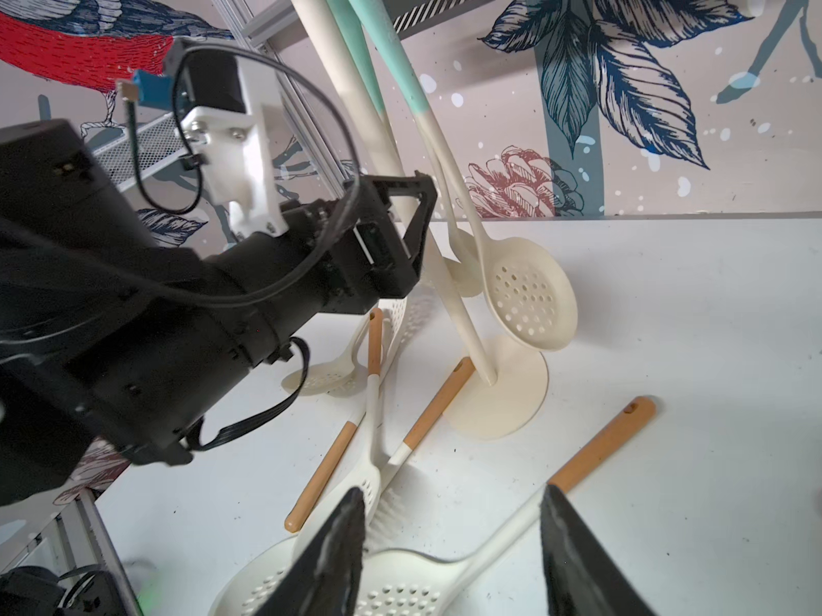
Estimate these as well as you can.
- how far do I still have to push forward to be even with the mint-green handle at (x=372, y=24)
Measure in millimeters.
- 198 millimeters.
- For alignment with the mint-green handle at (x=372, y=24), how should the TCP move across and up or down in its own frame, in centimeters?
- Left: 4.9 centimeters, then up: 13.7 centimeters.
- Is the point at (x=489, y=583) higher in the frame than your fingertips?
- No.
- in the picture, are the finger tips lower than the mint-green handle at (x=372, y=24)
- Yes.
